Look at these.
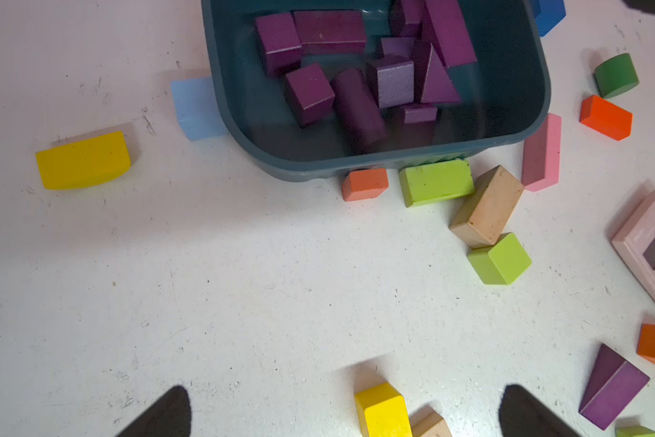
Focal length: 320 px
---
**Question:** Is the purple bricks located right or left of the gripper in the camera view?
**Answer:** Right

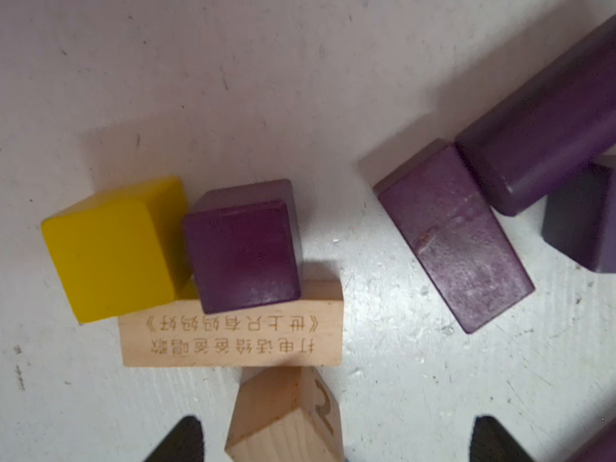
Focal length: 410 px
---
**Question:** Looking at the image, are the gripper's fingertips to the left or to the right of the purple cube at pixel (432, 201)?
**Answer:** Left

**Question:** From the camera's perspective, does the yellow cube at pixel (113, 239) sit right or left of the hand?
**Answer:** Left

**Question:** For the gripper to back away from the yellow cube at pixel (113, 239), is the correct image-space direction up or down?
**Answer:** Down

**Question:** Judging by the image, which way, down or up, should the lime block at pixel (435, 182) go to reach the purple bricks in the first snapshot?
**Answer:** Up

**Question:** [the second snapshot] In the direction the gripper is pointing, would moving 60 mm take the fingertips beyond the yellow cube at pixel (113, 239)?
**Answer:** Yes

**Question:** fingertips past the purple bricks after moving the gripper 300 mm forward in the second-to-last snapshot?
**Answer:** Yes

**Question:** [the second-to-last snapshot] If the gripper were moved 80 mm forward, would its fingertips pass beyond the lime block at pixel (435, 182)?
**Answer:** No

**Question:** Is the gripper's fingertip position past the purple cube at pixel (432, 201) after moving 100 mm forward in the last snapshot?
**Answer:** Yes

